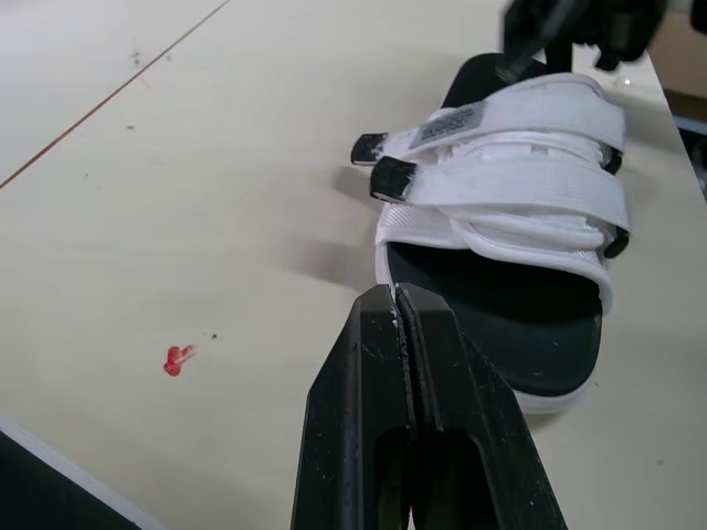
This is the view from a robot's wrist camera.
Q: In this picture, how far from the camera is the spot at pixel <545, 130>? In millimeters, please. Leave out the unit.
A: 180
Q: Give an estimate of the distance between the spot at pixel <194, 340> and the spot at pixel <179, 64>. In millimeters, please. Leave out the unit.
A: 243
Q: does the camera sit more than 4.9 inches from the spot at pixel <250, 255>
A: Yes.
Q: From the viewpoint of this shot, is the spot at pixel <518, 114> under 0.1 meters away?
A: No.
